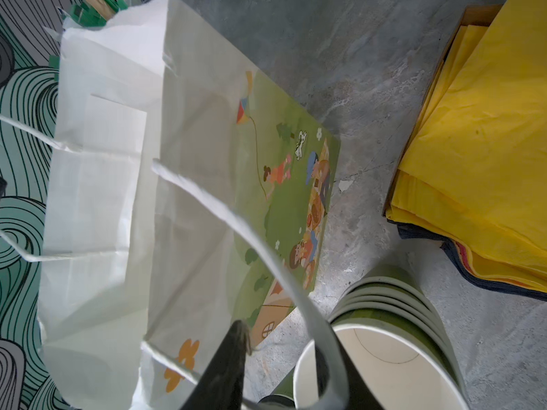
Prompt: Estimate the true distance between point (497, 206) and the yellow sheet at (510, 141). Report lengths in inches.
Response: 2.3

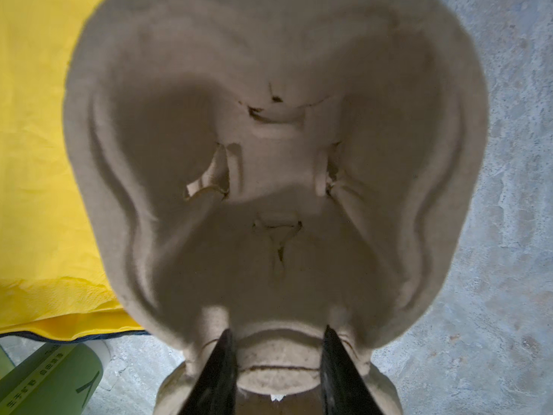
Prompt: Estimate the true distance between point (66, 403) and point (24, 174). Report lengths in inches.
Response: 7.3

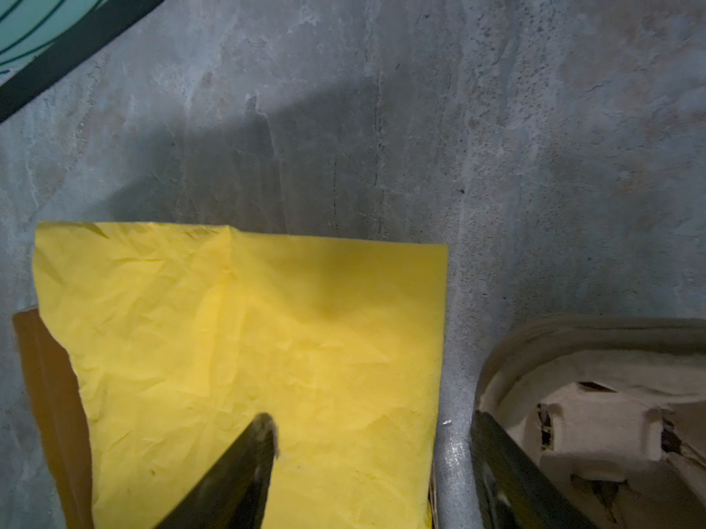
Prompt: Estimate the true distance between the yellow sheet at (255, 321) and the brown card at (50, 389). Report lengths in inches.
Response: 5.6

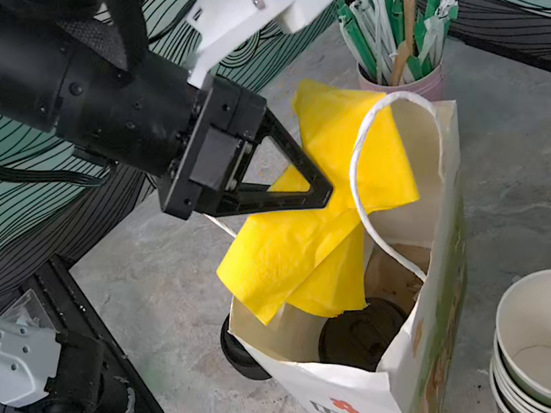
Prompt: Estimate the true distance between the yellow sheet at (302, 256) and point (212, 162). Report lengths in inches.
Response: 4.0

